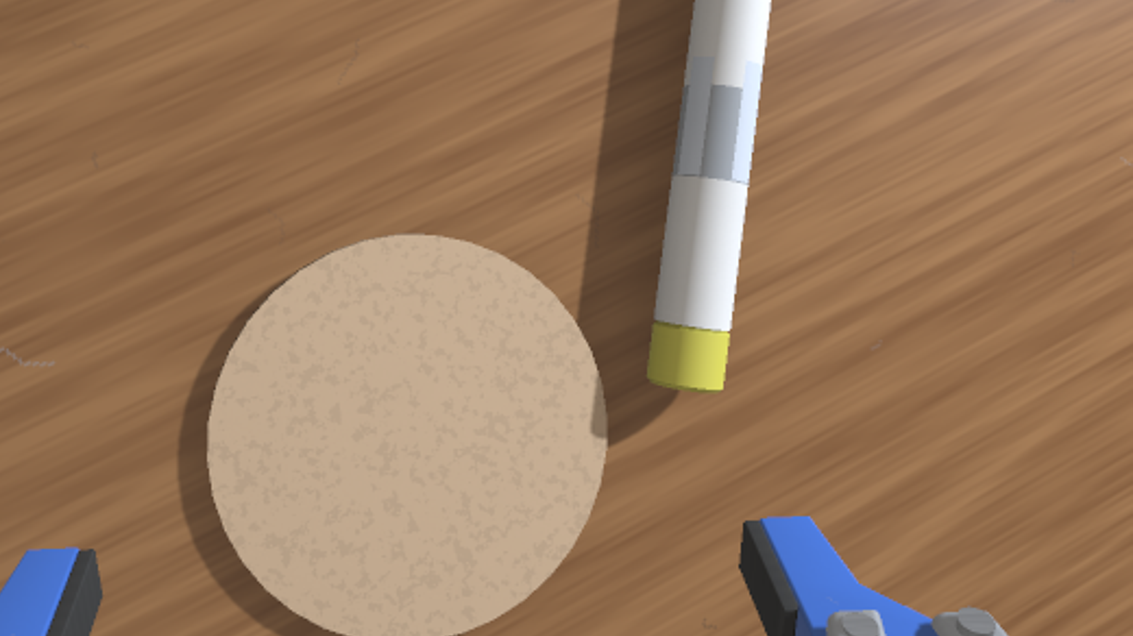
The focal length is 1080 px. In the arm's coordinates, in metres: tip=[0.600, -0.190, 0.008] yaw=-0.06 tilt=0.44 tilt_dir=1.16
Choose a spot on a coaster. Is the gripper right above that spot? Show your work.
Coaster: pixel (406, 438)
Spot straight below the gripper: (366, 450)
Offset right in the image ≈ 0.009 m
Offset up in the image ≈ 0.002 m
Image right, in the arm's axes = (cos(yaw), sin(yaw)) = (cos(-0.06), sin(-0.06)) = (0.998, -0.060)
Image up, in the arm's axes = (-sin(yaw), cos(yaw)) = (0.060, 0.998)
Move = offset right × image right + offset up × image up = 0.009 × (0.998, -0.060) + 0.002 × (0.060, 0.998) = (0.009, 0.001) m
Target = tip + move = (0.600, -0.190) + (0.009, 0.001) = (0.609, -0.189) m
Length of the move = √(0.009² + 0.001²) = 0.009 m
Lined up (within 0.02 m)? 0.009 < 0.02, so yes
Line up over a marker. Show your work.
Marker: pixel (717, 112)
Spot straight below the gripper: (366, 450)
Offset right in the image ≈ 0.079 m
Offset up in the image ≈ 0.070 m
Image right, in the arm's axes = (cos(yaw), sin(yaw)) = (cos(-0.06), sin(-0.06)) = (0.998, -0.060)
Image up, in the arm's axes = (-sin(yaw), cos(yaw)) = (0.060, 0.998)
Move = offset right × image right + offset up × image up = 0.079 × (0.998, -0.060) + 0.070 × (0.060, 0.998) = (0.083, 0.065) m
Target = tip + move = (0.600, -0.190) + (0.083, 0.065) = (0.683, -0.125) m
Length of the move = √(0.083² + 0.065²) = 0.105 m
Lined up before moving (within 0.02 m)? 0.105 ≥ 0.02, so no
